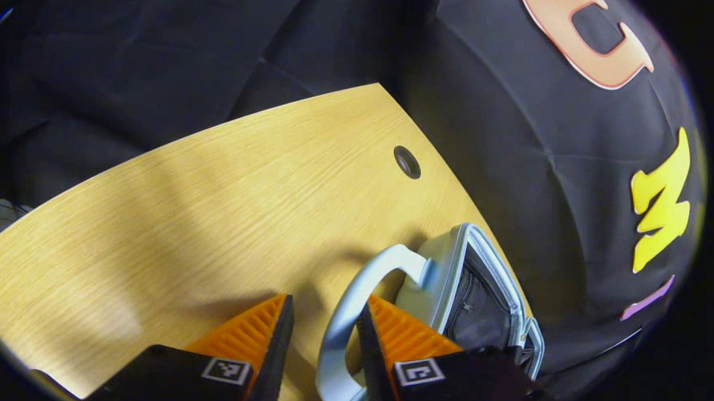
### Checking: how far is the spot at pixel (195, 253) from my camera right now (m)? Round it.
0.11 m

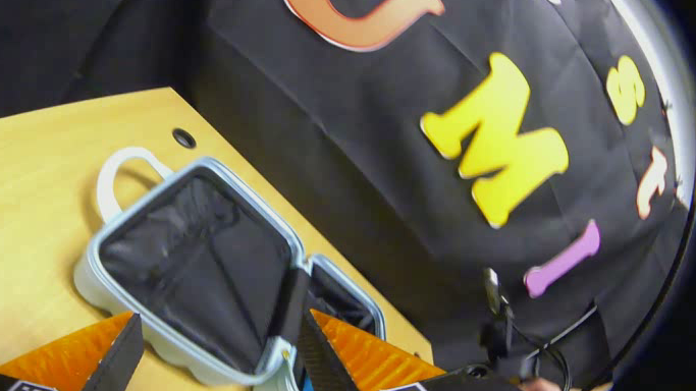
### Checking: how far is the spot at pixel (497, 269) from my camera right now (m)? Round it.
0.84 m

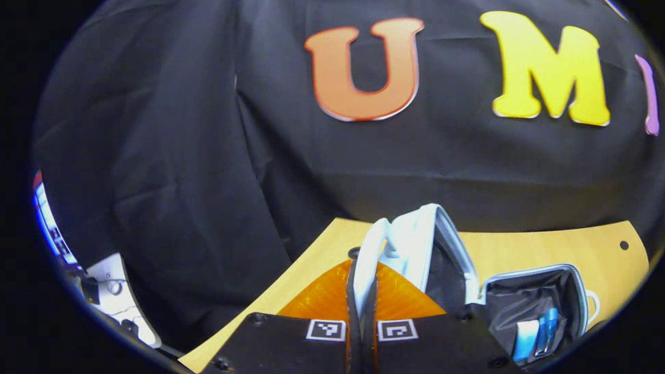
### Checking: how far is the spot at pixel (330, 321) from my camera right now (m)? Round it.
0.07 m

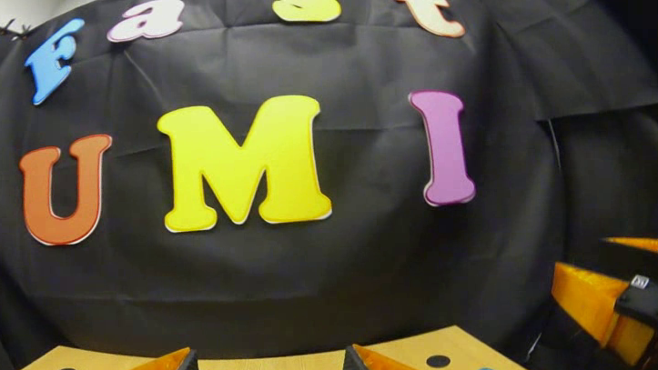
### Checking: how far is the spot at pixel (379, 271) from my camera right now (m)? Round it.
0.56 m

